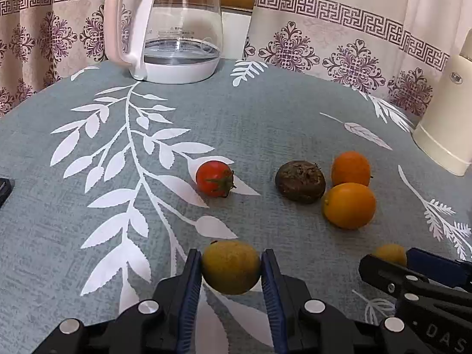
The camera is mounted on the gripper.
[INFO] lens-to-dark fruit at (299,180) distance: 20.1 centimeters
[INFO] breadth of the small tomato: 2.7 centimeters
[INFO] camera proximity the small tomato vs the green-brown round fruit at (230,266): the green-brown round fruit
